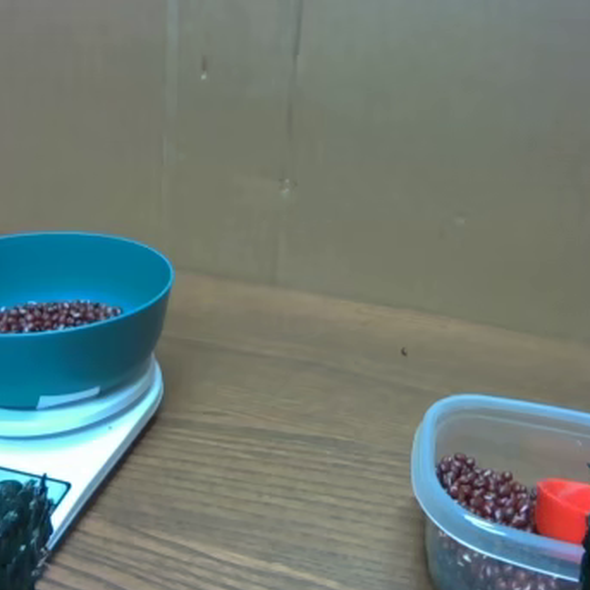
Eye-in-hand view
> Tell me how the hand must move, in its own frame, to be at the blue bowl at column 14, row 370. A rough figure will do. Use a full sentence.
The TCP reaches the blue bowl at column 14, row 370 after a tool-frame translation of 17 cm to the left, 9 cm down and 19 cm forward.
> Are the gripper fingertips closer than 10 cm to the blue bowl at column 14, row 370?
No.
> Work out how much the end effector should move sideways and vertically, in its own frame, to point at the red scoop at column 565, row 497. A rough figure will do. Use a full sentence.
Aligning the claw with the red scoop at column 565, row 497 in the gripper's own frame takes 13 cm to the right and 14 cm down.
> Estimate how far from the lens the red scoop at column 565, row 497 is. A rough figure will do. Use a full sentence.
The z-distance from the camera to the red scoop at column 565, row 497 is 29 cm.
